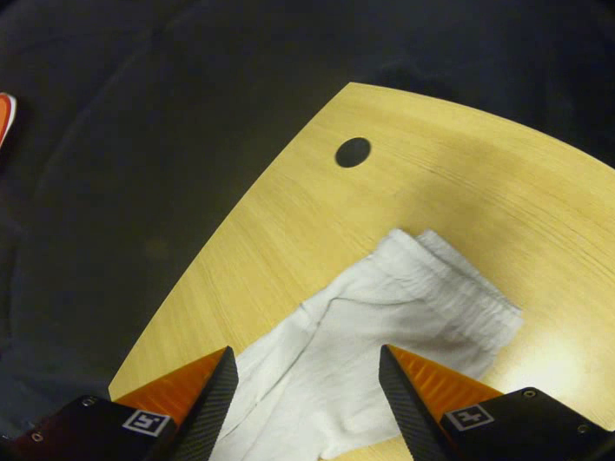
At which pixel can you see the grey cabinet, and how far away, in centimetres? I can't spot any grey cabinet.
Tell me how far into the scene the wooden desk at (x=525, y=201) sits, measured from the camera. 23.0 centimetres
